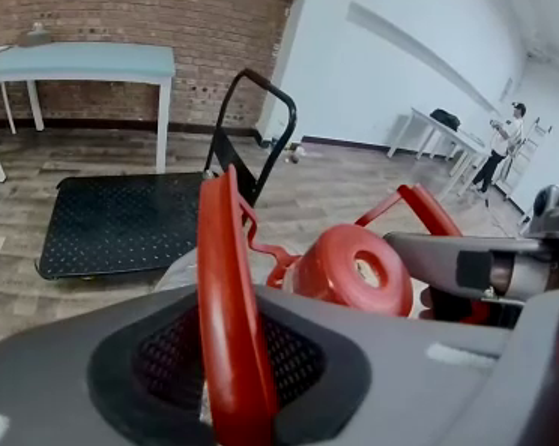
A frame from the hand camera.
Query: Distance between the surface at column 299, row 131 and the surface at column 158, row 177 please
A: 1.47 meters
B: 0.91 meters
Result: A: 1.47 meters
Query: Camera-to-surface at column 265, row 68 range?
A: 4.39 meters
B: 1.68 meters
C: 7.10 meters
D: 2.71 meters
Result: B: 1.68 meters
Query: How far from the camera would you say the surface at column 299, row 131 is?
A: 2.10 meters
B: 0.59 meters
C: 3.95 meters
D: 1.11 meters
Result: A: 2.10 meters
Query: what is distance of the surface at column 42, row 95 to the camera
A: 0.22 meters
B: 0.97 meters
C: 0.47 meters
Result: B: 0.97 meters
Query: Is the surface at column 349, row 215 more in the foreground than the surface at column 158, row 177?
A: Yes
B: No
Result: B: No
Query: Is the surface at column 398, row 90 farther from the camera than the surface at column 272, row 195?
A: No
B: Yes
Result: B: Yes
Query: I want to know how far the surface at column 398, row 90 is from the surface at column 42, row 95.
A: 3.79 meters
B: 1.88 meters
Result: A: 3.79 meters
